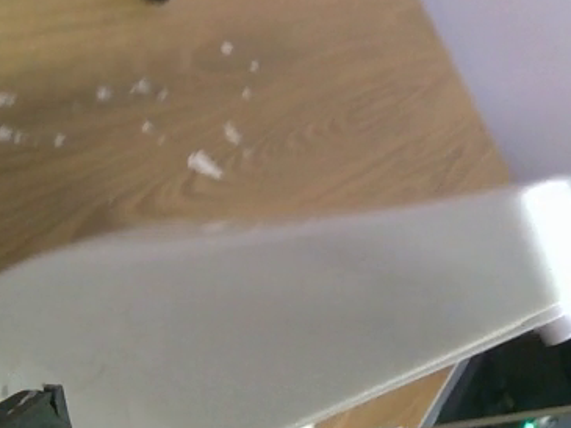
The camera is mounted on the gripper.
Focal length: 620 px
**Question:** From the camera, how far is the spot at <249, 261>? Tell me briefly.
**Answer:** 153 millimeters or so.

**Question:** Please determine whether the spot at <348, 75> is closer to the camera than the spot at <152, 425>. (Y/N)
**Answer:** N

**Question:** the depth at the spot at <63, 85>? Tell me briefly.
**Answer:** I'd say 291 millimeters.

